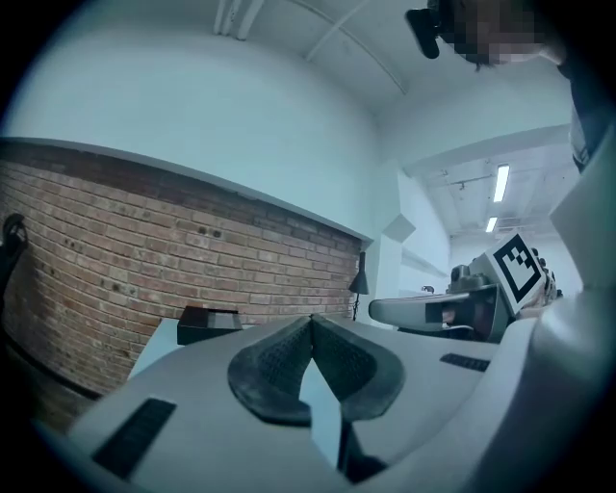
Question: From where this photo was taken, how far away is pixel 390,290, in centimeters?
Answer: 113.9

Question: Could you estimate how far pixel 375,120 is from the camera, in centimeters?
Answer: 141.5

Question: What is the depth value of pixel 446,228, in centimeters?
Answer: 363.5

